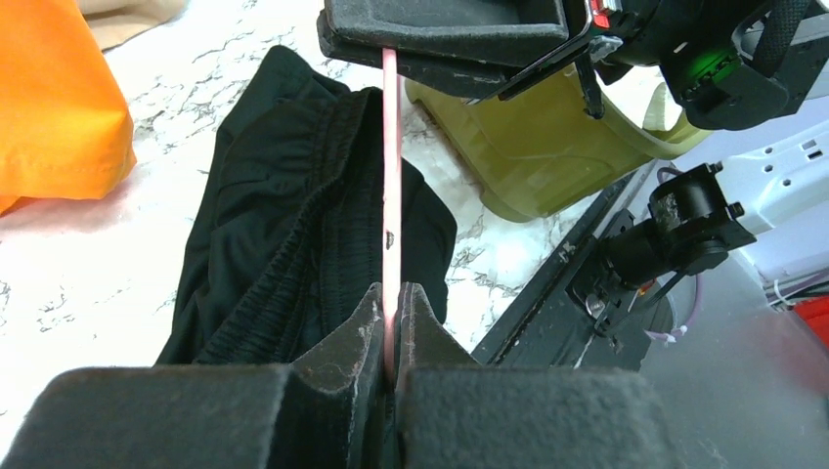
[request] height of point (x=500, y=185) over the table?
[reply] 0.038m
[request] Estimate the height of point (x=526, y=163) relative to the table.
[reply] 0.078m
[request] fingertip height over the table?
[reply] 0.168m
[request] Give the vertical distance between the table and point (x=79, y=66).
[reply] 0.116m
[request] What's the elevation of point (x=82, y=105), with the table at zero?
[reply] 0.095m
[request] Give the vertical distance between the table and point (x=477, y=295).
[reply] 0.000m
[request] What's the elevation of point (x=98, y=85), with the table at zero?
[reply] 0.105m
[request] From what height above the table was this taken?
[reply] 0.295m
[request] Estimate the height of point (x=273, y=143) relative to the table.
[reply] 0.052m
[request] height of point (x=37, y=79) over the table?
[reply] 0.107m
